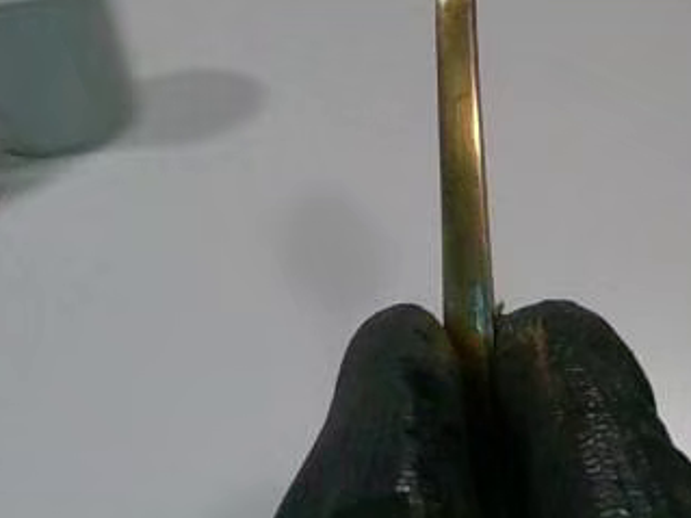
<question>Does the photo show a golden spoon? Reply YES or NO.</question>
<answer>YES.</answer>
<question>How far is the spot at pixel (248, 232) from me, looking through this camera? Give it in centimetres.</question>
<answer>About 38.3 centimetres.</answer>
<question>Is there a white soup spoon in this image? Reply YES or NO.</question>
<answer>NO.</answer>
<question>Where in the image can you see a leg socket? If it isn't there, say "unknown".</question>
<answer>unknown</answer>
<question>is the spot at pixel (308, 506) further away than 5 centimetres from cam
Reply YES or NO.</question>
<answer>YES.</answer>
